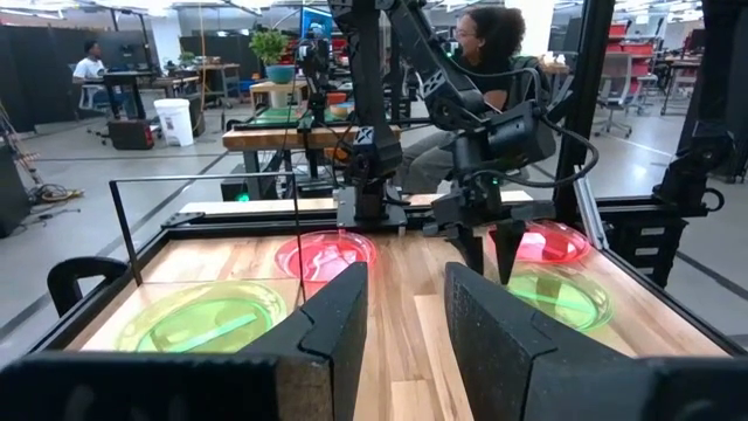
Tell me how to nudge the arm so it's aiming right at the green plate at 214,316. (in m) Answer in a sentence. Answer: Shift 0.181 meters to the left and 0.181 meters down.
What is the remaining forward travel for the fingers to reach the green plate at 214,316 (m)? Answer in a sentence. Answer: It's 0.238 meters.
